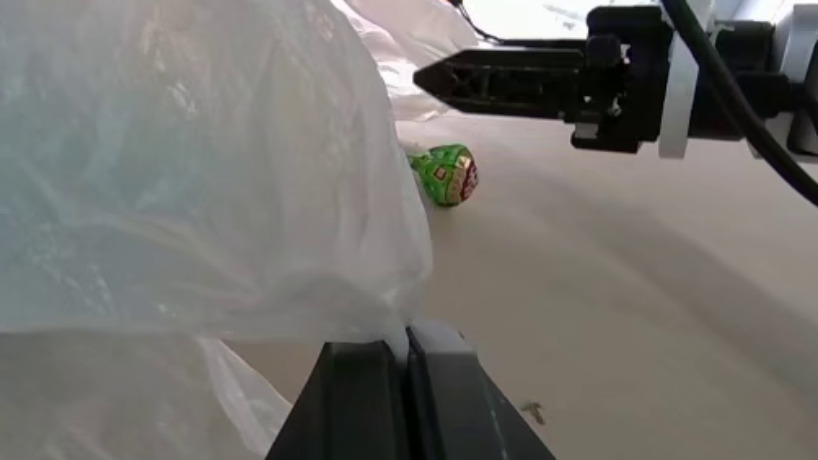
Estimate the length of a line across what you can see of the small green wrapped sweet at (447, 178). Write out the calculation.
True span: about 2.5 cm
Edges: (437, 147), (456, 206)
Apparent span = sqrt((456 - 437)^2 + (206 - 147)^2) = 62 px
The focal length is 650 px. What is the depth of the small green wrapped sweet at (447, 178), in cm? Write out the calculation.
Distance from the camera = focal length * true span / apparent span = 650 * 2.5 / 62 = 26.2 cm
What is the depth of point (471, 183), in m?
0.269
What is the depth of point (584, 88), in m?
0.261
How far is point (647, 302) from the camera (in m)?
0.236
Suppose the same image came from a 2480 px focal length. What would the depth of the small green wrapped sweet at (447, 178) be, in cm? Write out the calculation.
Distance from the camera = focal length * true span / apparent span = 2480 * 2.5 / 62 = 100.0 cm
